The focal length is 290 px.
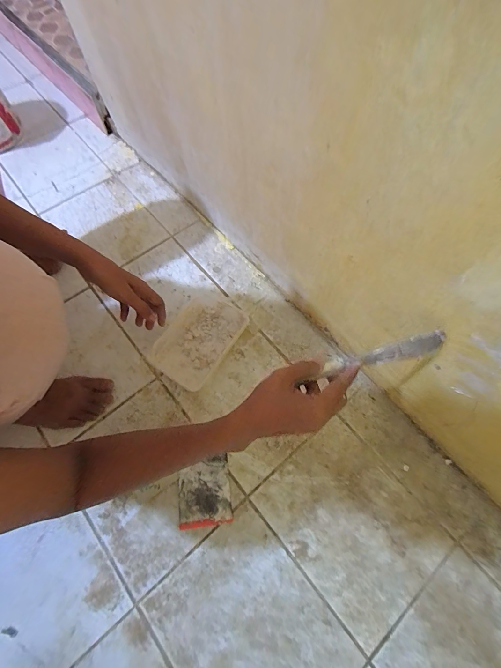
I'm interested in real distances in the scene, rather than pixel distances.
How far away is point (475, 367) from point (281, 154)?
0.330 meters

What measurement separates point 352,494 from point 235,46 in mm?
601

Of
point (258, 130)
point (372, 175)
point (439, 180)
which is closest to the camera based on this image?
point (439, 180)

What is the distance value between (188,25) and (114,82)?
0.388m

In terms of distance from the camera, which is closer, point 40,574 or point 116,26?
point 40,574

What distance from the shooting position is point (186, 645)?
1.282ft

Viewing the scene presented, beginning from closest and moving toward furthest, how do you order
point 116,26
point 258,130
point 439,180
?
point 439,180 → point 258,130 → point 116,26

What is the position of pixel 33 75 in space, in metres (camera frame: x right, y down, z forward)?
(-0.651, -0.774, 0.882)

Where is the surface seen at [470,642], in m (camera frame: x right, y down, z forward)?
(0.297, 0.417, 0.397)

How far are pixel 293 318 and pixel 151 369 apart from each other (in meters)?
0.287

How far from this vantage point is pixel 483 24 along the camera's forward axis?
167mm

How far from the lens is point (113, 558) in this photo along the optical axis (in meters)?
0.424

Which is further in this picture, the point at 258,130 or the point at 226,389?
the point at 226,389

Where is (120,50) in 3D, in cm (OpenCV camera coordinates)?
(-22.4, -48.6, 50.4)

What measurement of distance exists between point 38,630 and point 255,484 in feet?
1.102

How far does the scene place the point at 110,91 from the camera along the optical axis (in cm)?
65.1

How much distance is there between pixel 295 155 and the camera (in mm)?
332

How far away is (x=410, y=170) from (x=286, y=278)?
313 mm

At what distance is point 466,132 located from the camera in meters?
0.202

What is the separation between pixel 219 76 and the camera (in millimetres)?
350

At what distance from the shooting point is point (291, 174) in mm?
359

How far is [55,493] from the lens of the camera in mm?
302

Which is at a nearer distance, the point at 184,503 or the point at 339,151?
the point at 339,151
